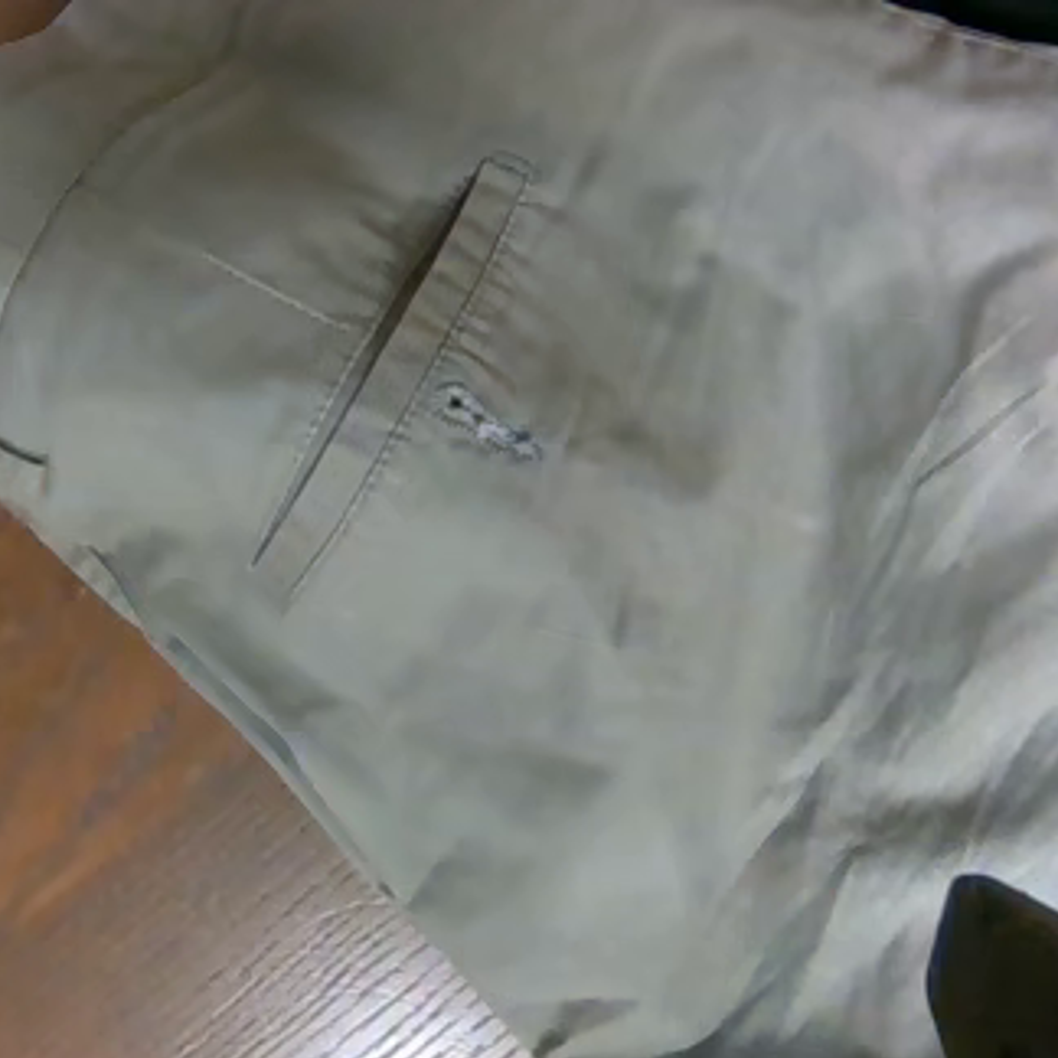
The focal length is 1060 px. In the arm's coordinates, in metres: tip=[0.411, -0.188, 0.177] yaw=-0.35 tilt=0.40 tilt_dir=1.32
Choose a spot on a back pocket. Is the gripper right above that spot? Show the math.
Back pocket: pixel (396, 364)
Where the gripper would land: (433, 716)
Error right in the image ≈ -0.006 m
Error up in the image ≈ 0.075 m
Image right, in the arm's axes = (cos(yaw), sin(yaw)) = (cos(-0.35), sin(-0.35)) = (0.939, -0.343)
Image up, in the arm's axes = (-sin(yaw), cos(yaw)) = (0.343, 0.939)
Move = error right * image right + error up * image up = -0.006 * (0.939, -0.343) + 0.075 * (0.343, 0.939) = (0.020, 0.072) m
Target = tip + move = (0.411, -0.188) + (0.020, 0.072) = (0.431, -0.116) m
Distance to move = sqrt(0.020^2 + 0.072^2) = 0.075 m
Lined up (within 0.02 m)? 0.075 >= 0.02, so no
